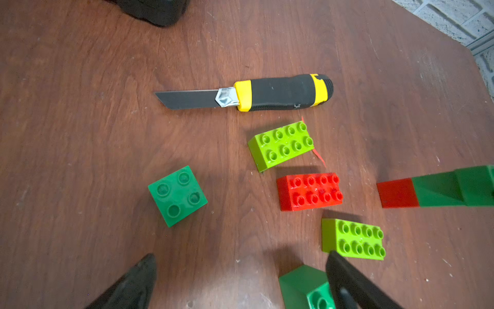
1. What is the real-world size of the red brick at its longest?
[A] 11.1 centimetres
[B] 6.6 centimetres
B
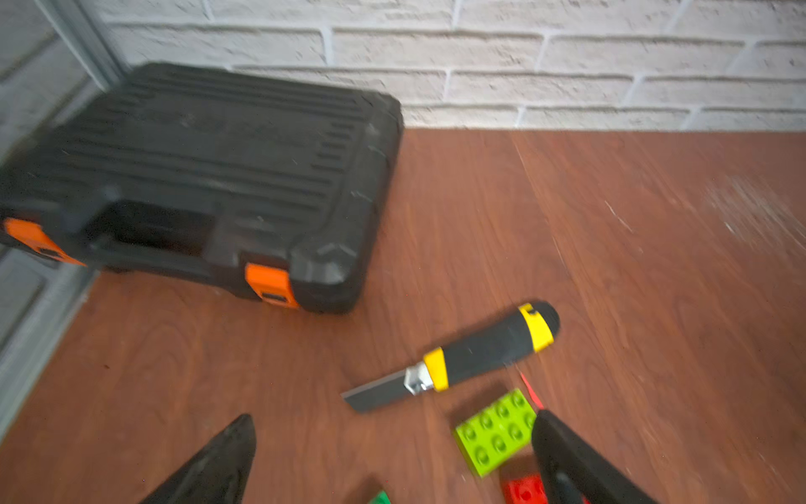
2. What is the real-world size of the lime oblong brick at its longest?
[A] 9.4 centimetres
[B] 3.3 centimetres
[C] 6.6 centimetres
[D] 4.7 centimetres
C
